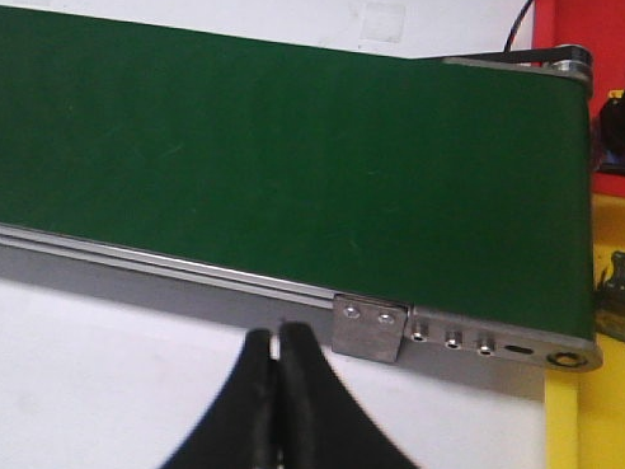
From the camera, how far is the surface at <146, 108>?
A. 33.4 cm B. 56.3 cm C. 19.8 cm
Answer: A
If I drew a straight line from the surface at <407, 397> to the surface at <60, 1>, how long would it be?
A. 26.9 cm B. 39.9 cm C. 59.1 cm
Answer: B
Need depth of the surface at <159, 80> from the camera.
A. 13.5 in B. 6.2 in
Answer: A
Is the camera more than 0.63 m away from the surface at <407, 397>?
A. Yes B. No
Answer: B
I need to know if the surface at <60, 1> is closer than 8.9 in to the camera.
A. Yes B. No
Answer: B
